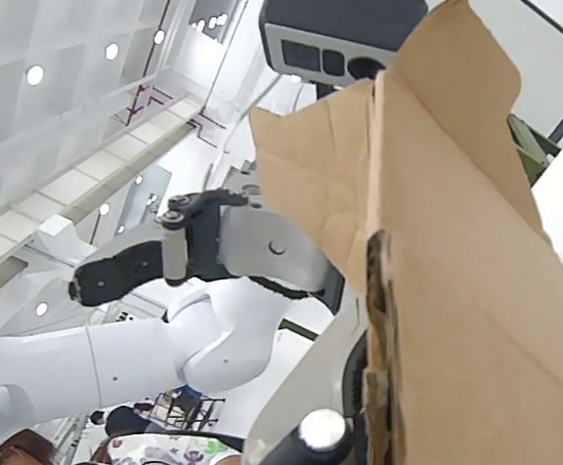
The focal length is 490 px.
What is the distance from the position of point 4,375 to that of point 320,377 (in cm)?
49.4

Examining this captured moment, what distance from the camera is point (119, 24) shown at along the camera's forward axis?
6.489m

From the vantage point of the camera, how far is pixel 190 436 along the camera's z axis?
1.114 meters

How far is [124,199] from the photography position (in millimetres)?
7050

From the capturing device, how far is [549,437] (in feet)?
0.220

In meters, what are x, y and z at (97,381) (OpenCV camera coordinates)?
(-0.185, 0.150, 0.529)

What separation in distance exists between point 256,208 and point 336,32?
0.088 meters

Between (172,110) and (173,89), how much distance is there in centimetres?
28.8

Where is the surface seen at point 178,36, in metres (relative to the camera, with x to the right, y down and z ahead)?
(-1.292, -2.528, 6.990)

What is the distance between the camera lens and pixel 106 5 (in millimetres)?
6216

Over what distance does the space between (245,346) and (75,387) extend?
168 millimetres

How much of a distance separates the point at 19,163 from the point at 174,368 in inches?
251.04

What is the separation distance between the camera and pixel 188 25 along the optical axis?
685.3cm

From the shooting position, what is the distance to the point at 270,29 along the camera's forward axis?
21.4 centimetres

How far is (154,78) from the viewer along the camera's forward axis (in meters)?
7.298

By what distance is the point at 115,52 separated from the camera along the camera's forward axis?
6.695 metres

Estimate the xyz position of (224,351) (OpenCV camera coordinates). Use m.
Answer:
(-0.062, 0.127, 0.543)
